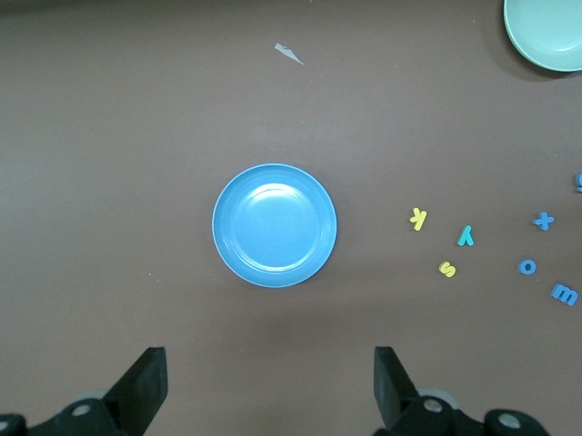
the surface at (16, 328) range from camera - 60.5cm
the surface at (335, 258) range from camera - 58.3cm
the surface at (64, 71) range from camera - 57.2cm
the surface at (335, 200) range from camera - 57.6cm
the surface at (23, 237) range from camera - 59.4cm
the surface at (36, 190) range from camera - 58.7cm
straight-line distance the surface at (265, 412) to the surface at (335, 200) - 38.4cm
